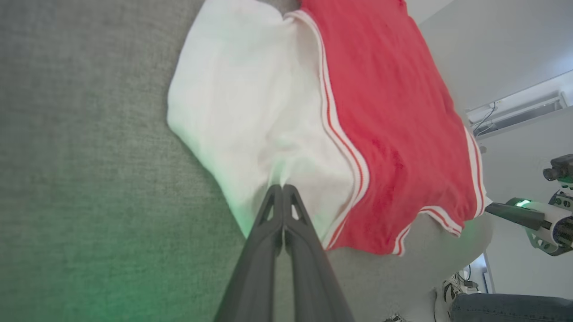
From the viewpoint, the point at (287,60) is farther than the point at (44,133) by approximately 7 cm.
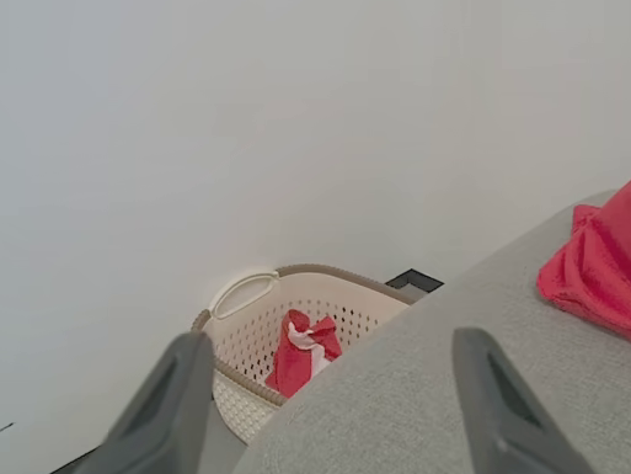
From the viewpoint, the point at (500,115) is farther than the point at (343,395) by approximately 53 cm.
